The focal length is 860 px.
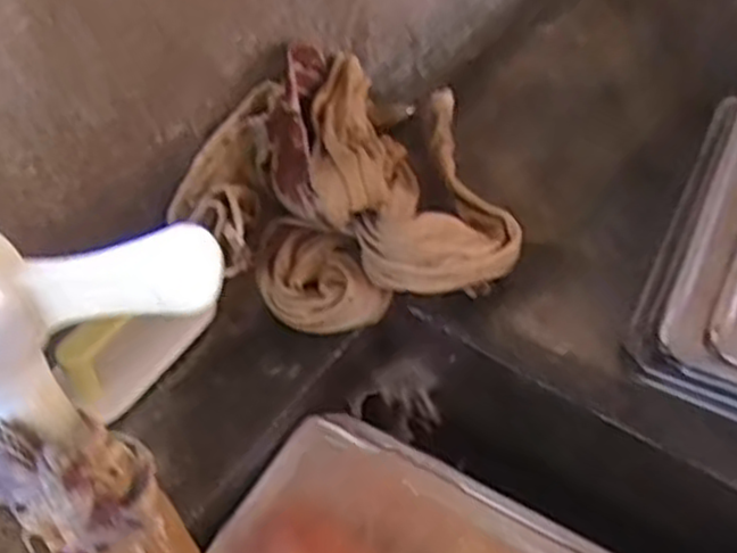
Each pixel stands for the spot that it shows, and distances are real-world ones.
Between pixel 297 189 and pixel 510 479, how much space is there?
0.28 metres

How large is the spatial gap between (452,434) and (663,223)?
0.24 m

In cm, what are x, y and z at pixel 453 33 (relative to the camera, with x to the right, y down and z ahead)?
(8.5, -24.3, 86.0)

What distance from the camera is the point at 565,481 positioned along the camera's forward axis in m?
0.64

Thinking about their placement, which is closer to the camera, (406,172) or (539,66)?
(406,172)

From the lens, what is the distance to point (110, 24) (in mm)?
495

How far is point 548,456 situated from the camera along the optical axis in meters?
0.64

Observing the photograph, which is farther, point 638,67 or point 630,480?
point 638,67

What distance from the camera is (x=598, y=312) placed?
64.7 centimetres

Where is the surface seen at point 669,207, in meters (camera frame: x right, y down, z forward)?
(0.241, -0.055, 0.691)

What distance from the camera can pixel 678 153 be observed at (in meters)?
0.73

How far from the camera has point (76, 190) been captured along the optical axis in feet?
1.72

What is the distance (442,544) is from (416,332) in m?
0.16

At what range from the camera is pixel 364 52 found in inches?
28.97

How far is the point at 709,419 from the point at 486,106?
0.35 meters

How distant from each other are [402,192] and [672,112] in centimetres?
29.4

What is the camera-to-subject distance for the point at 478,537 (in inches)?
22.26

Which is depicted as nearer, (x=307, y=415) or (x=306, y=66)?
(x=307, y=415)

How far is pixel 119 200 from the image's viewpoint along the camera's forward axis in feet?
1.82

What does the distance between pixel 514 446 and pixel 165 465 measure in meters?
0.26

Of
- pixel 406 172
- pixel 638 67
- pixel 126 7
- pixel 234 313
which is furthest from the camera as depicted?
pixel 638 67

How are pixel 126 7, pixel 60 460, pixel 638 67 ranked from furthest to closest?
pixel 638 67 → pixel 126 7 → pixel 60 460

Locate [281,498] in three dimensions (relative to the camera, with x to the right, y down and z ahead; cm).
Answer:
(-5.7, 14.5, 56.0)
